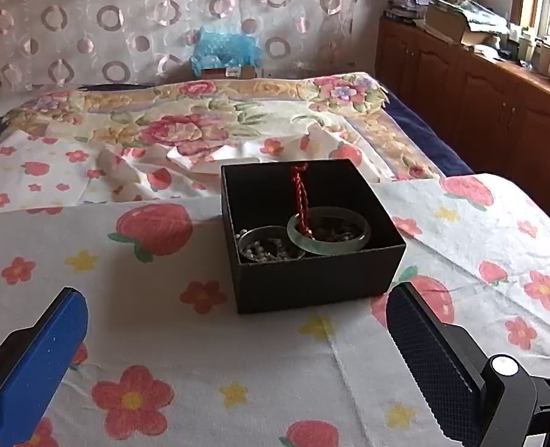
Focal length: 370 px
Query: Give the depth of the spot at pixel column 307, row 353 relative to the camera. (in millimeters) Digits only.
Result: 260
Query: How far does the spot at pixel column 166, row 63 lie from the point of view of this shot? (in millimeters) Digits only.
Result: 1900
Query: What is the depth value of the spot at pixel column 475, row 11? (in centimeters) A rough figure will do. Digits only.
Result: 143
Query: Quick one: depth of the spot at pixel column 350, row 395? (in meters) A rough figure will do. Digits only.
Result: 0.23
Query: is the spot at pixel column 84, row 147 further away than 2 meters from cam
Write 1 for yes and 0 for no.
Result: 0
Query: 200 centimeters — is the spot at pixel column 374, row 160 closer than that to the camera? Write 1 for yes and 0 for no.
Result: 1
